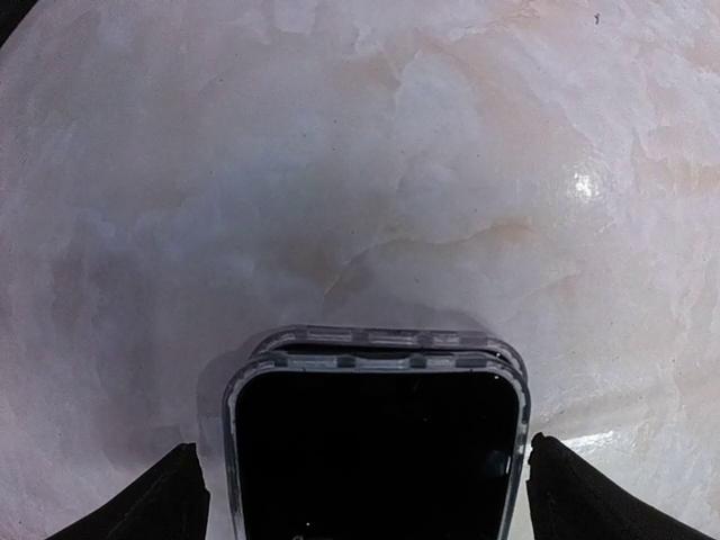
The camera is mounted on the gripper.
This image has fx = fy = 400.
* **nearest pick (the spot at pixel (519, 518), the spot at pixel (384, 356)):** the spot at pixel (384, 356)
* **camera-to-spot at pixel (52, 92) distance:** 10.1 cm
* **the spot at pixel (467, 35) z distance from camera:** 10.3 cm
